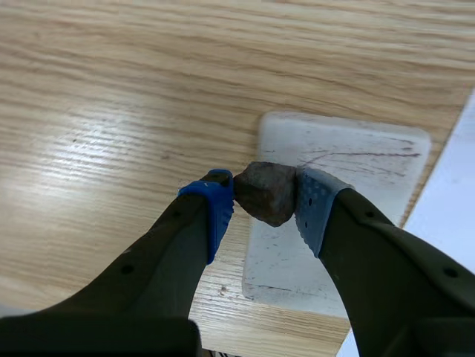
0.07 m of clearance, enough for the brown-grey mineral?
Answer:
yes
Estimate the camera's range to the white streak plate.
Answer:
0.109 m
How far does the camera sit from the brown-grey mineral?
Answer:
0.124 m
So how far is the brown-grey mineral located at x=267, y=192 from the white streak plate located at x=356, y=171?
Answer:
0.036 m
